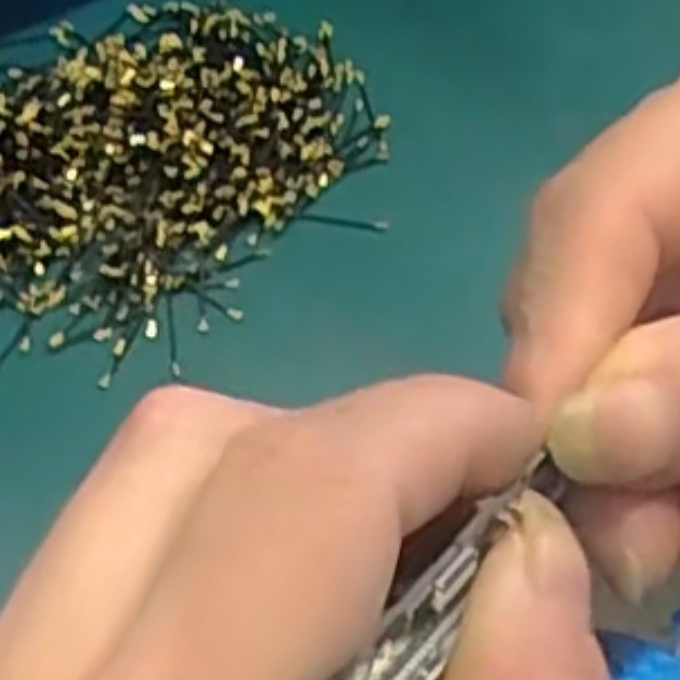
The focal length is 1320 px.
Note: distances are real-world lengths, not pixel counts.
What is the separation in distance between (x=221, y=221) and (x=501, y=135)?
84 millimetres

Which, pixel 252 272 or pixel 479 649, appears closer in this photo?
pixel 479 649

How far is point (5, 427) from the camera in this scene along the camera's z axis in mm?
299

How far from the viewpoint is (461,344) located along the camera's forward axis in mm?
340

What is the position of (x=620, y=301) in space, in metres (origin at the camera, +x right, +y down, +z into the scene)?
(0.034, -0.005, 0.162)

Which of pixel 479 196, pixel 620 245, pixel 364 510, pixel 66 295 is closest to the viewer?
pixel 364 510

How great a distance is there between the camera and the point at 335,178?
0.34m

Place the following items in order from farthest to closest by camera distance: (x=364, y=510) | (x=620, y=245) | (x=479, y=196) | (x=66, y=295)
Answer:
(x=479, y=196)
(x=66, y=295)
(x=620, y=245)
(x=364, y=510)

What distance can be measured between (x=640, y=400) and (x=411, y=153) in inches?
8.01

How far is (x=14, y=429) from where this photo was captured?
30.0 centimetres

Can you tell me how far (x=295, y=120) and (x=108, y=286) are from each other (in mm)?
70

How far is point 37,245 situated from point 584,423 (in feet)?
0.65

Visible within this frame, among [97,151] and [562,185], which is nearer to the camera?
[562,185]

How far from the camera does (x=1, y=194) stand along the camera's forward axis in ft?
1.06

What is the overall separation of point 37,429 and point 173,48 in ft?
0.38

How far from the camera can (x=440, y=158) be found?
35.5 centimetres

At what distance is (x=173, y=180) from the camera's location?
1.084 feet

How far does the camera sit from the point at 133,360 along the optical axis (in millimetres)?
313

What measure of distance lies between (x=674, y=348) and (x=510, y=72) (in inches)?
8.78

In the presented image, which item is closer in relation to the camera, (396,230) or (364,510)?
(364,510)

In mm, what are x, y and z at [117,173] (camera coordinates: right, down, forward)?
(-56, -42, 329)

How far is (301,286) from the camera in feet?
1.08

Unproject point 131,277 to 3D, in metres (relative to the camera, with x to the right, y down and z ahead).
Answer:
(-0.051, -0.015, 0.321)
